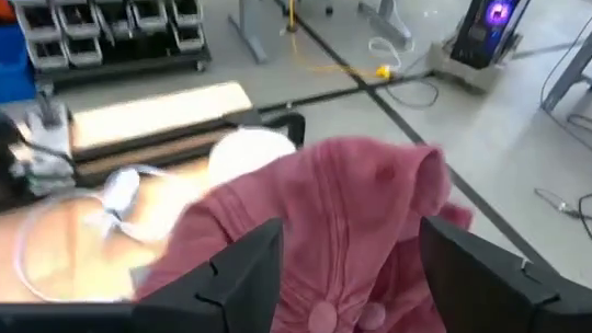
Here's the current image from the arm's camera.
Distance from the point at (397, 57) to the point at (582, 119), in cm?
The point at (397, 57) lies at a distance from the point at (582, 119) of about 130.5 cm.
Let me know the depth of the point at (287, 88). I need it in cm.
Looking through the camera, the point at (287, 88) is about 220.1 cm away.
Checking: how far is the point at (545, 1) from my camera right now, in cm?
The distance between the lens and the point at (545, 1) is 363.2 cm.
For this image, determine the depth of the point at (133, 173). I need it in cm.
The point at (133, 173) sits 51.5 cm from the camera.
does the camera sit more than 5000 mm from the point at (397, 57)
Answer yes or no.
No
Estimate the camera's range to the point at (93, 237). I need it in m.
In this image, the depth of the point at (93, 237) is roughly 0.478 m.
